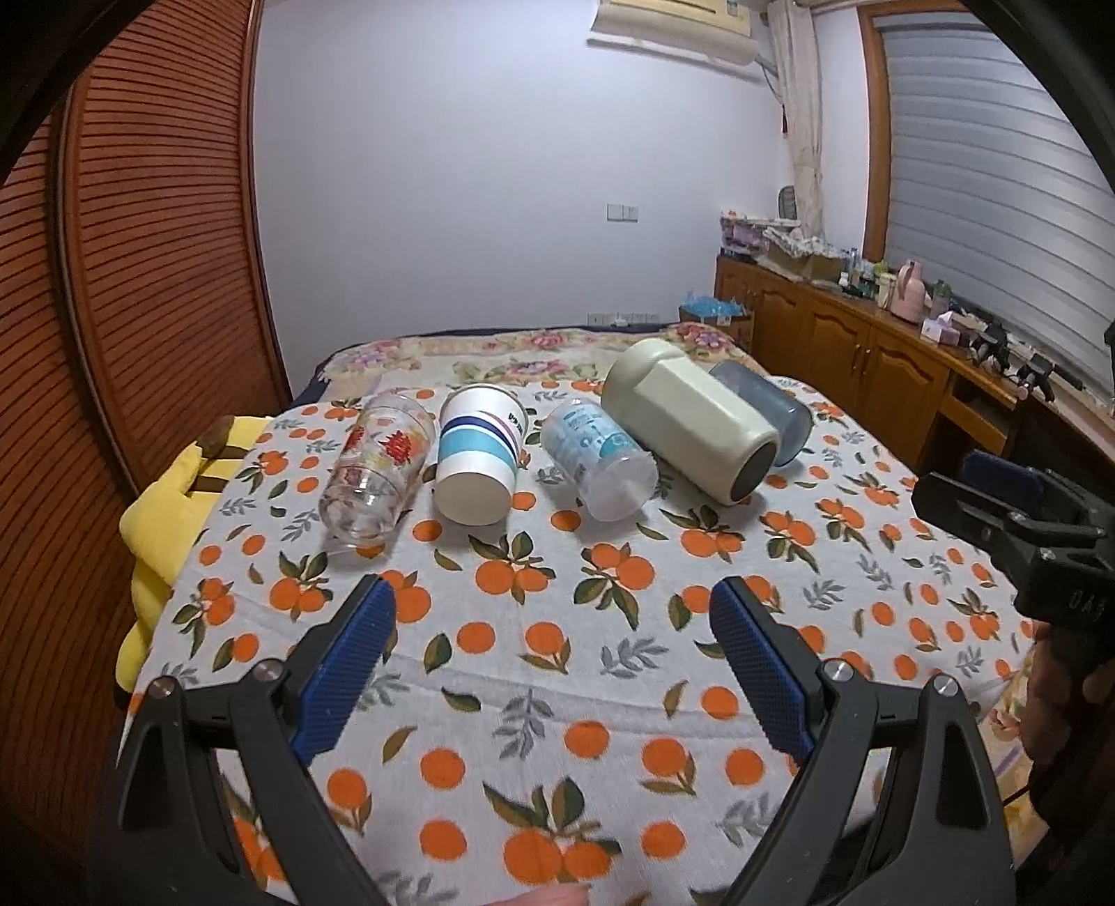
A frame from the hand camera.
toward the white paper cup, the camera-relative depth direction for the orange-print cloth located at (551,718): farther
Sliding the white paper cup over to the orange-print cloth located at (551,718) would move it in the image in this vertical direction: down.
